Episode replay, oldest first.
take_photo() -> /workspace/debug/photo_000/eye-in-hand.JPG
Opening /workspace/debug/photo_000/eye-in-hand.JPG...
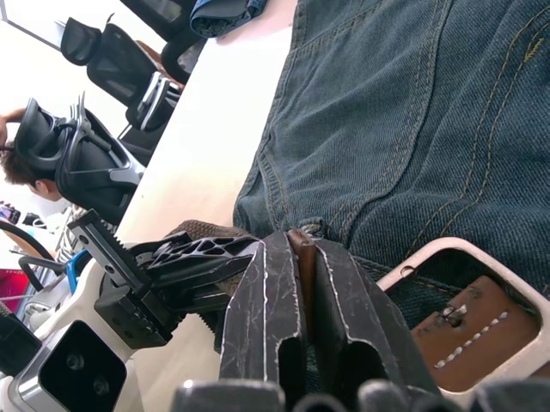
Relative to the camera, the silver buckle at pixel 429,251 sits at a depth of 12.9 cm.
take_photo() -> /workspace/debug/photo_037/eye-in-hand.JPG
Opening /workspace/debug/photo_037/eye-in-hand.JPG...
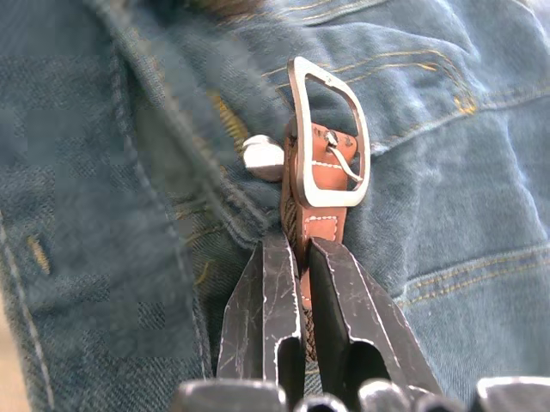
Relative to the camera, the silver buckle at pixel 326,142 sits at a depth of 10.0 cm.
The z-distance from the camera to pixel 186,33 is 11.2 cm.
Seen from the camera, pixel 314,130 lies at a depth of 9.6 cm.
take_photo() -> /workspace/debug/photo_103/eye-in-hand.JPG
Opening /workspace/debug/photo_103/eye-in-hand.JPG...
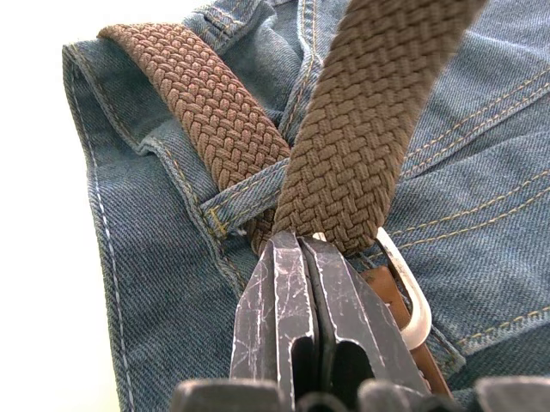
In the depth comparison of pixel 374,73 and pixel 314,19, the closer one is pixel 374,73.
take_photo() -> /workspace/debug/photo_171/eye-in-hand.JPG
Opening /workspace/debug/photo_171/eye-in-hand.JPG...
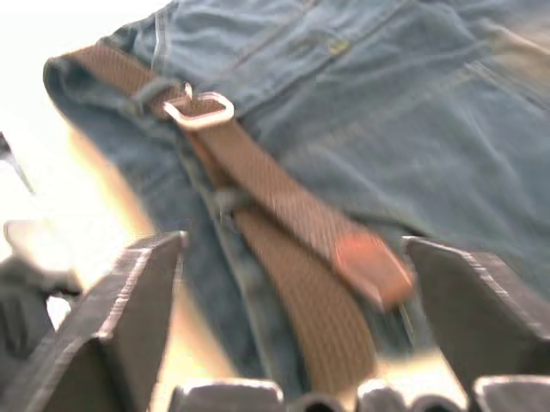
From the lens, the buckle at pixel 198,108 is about 23.6 cm away.
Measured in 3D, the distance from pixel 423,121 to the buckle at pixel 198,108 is 15.4 cm.
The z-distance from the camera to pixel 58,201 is 24.4 cm.
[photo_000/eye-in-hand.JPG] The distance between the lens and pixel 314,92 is 25.5 cm.
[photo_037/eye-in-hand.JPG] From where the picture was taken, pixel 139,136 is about 10.1 cm away.
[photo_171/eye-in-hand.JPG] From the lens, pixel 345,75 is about 26.6 cm away.
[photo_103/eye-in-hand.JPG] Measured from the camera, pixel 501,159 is 12.2 cm away.
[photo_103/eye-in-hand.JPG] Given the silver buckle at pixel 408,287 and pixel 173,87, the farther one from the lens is pixel 173,87.
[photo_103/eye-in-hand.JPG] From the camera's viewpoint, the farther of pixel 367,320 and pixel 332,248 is pixel 332,248.
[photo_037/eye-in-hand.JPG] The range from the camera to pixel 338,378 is 6.5 cm.
